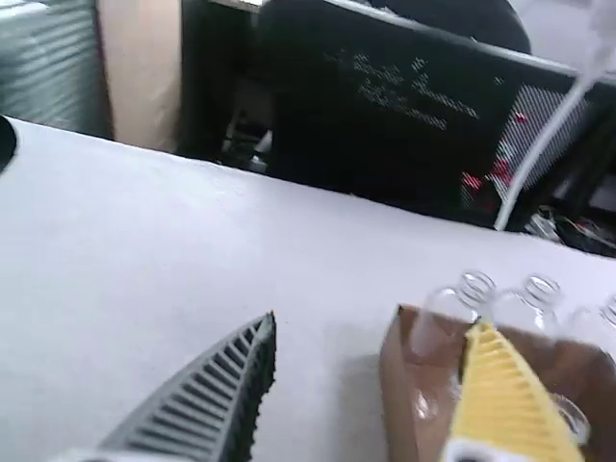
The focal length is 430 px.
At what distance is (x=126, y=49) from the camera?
105.1 centimetres

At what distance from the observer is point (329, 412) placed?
0.29 metres

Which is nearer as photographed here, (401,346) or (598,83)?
(401,346)

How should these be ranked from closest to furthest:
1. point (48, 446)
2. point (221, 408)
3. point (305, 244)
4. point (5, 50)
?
point (221, 408) < point (48, 446) < point (305, 244) < point (5, 50)

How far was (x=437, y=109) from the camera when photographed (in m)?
0.59

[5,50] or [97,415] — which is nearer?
[97,415]

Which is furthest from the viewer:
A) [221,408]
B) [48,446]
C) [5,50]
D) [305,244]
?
[5,50]

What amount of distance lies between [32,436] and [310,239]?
277mm

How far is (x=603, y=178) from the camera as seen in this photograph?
88.08 inches

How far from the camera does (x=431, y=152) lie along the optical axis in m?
0.64

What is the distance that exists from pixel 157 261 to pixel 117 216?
71 millimetres

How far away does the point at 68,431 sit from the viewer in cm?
25.4

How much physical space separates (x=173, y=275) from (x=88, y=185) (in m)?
0.15

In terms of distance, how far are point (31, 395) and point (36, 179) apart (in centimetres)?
23.7

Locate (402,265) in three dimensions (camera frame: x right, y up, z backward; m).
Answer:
(0.096, -0.034, -0.443)

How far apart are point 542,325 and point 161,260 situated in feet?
0.96

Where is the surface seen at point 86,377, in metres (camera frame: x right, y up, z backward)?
(-0.145, -0.095, -0.284)

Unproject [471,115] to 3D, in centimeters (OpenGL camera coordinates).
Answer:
(22.0, 15.9, -59.0)

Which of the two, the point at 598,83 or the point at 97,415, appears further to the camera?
the point at 598,83

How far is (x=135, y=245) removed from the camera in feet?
1.25

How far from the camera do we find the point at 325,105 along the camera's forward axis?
626 millimetres

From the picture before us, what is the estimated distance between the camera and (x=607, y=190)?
2.31m

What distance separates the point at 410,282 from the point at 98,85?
920 millimetres
